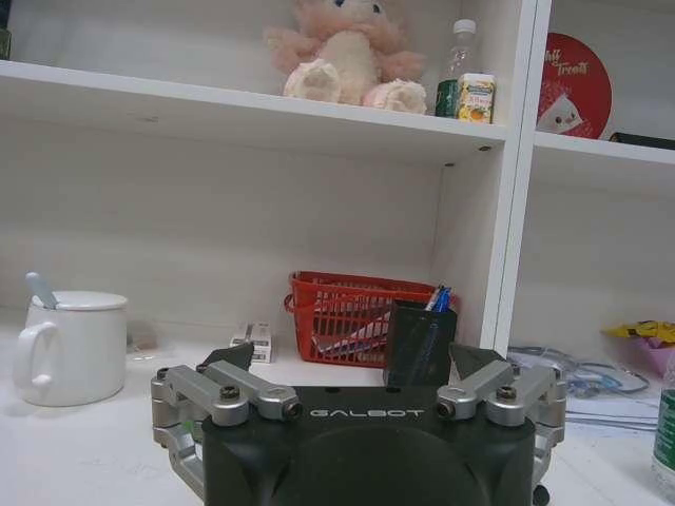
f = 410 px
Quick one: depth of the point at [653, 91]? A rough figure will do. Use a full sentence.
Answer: The camera is separated from the point at [653, 91] by 779 mm.
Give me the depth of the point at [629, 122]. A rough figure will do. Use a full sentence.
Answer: Looking through the camera, the point at [629, 122] is about 780 mm away.
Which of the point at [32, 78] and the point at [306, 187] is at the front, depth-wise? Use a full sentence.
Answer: For the point at [32, 78] versus the point at [306, 187], closer to the camera is the point at [32, 78].
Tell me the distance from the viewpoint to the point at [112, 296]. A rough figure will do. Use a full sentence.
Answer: The point at [112, 296] lies at roughly 441 mm from the camera.
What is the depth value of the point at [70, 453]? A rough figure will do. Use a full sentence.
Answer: Seen from the camera, the point at [70, 453] lies at a depth of 311 mm.
